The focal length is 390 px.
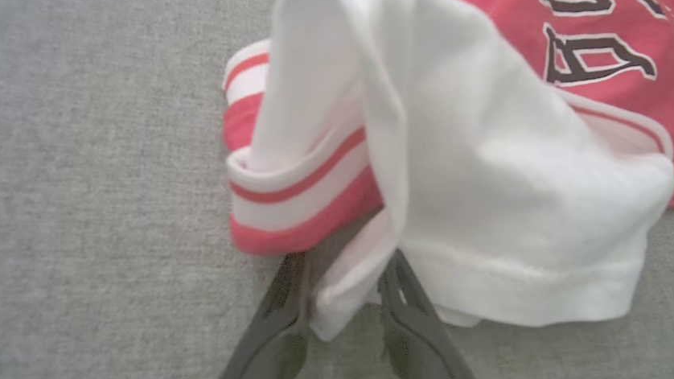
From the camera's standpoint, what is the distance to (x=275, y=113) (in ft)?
0.24

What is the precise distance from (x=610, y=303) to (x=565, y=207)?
4.0 centimetres

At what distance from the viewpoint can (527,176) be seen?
90 mm

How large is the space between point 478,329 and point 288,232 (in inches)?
2.46

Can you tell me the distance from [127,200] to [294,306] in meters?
0.06

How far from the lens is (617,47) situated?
0.18m

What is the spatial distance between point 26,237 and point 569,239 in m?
0.13

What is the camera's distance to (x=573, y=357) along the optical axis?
0.11m

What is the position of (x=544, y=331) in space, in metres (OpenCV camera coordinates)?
(0.062, 0.042, 0.111)

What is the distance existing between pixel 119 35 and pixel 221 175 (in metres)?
0.07

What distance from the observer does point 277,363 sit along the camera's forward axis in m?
0.07

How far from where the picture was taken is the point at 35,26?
131 millimetres

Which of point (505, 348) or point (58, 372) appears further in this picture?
point (505, 348)

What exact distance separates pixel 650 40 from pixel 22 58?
0.25 m

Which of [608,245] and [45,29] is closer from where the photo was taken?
[608,245]

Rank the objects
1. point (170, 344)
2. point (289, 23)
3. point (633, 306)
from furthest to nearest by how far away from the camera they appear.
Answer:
point (633, 306) → point (170, 344) → point (289, 23)

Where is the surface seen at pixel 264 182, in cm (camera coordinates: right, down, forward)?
(-1.4, -0.1, 7.7)

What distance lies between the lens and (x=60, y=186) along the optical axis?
0.329 feet

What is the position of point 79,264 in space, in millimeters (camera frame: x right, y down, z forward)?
(-61, 18, 91)

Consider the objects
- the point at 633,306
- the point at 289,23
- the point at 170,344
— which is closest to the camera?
the point at 289,23

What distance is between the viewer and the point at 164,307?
0.09m

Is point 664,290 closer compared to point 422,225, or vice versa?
point 422,225

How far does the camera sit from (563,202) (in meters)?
0.09
